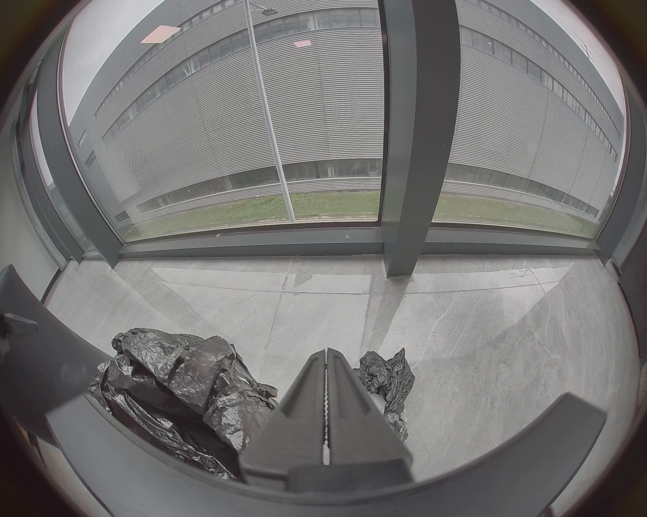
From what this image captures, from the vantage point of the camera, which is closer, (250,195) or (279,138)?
(279,138)

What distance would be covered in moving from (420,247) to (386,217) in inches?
4.58

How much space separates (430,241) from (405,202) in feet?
0.74

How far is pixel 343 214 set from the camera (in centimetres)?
48.9

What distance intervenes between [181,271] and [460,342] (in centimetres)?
85.0

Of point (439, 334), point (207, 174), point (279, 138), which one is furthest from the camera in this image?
point (207, 174)

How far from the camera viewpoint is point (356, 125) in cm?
32.0

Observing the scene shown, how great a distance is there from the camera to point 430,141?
0.627 feet

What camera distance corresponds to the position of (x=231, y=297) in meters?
0.43

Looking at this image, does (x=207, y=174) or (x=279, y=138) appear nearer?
(x=279, y=138)

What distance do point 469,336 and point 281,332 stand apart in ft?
1.34

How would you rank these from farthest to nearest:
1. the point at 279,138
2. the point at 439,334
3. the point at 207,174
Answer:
the point at 207,174 → the point at 279,138 → the point at 439,334

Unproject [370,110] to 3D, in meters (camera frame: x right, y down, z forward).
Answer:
(0.100, -0.314, 0.293)

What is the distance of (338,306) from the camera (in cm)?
38.2

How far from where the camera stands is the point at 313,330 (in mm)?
351

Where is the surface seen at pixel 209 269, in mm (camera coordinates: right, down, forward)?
(-378, 35, 516)

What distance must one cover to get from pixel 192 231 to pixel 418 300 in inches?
31.58

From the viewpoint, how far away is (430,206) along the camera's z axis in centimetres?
26.4

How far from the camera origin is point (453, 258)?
43.0 centimetres

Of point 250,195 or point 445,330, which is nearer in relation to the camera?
point 445,330

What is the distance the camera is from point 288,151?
380 mm

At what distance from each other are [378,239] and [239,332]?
413 mm

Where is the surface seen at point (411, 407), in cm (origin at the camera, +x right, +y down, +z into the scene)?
(15.3, 25.6, 22.6)
